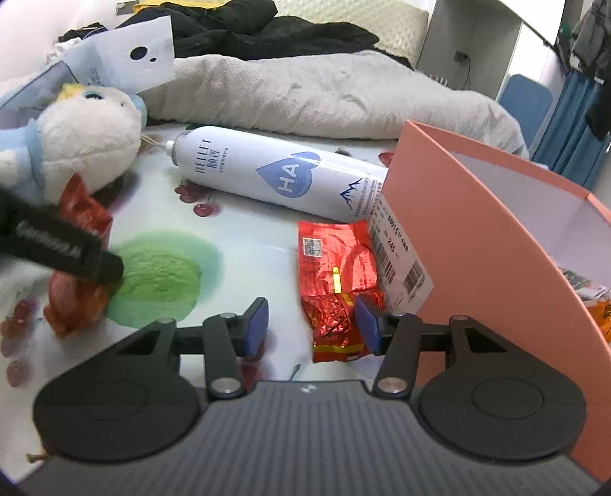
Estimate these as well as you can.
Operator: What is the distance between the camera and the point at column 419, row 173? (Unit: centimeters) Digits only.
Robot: 15.6
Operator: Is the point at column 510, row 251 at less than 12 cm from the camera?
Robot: Yes
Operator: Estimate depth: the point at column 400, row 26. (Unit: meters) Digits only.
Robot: 1.382
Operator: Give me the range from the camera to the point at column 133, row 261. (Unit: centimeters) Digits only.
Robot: 17.9
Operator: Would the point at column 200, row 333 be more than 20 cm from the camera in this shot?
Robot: No
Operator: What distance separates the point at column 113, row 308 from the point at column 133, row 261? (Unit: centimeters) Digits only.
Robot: 4.2
